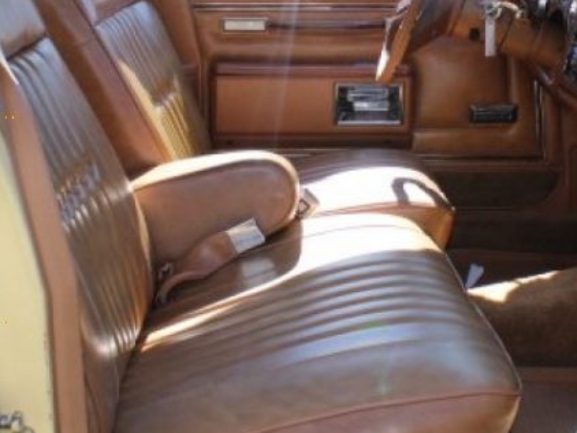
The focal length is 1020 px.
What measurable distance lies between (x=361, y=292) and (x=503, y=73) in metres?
1.69

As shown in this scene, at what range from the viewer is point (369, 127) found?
3.25 meters

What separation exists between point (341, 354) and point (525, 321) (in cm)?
101

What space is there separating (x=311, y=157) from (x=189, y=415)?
153 cm

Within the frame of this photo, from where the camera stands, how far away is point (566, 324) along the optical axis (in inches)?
93.1

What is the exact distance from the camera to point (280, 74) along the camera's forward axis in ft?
10.7

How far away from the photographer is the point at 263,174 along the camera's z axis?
88.1 inches

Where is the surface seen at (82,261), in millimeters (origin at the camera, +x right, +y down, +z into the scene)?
(-312, 67, 1603)

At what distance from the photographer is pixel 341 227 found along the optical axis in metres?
2.15

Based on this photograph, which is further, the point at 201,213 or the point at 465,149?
the point at 465,149

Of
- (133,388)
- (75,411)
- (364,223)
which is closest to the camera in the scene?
(75,411)

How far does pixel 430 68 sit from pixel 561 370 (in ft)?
4.09

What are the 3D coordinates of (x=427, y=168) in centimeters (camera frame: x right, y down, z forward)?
(43, -15, 315)

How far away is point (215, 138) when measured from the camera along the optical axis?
3307 mm

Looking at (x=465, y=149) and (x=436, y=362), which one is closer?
(x=436, y=362)

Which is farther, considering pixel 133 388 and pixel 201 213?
pixel 201 213

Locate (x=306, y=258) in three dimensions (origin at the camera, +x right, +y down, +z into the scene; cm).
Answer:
(4, 8, 198)

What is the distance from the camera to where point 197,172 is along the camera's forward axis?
7.32 feet

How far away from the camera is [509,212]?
10.2ft

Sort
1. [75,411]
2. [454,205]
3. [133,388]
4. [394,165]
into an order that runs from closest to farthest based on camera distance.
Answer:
[75,411], [133,388], [394,165], [454,205]

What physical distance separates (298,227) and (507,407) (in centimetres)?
89

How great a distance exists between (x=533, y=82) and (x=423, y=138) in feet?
1.30

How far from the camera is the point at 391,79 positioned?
3200 mm
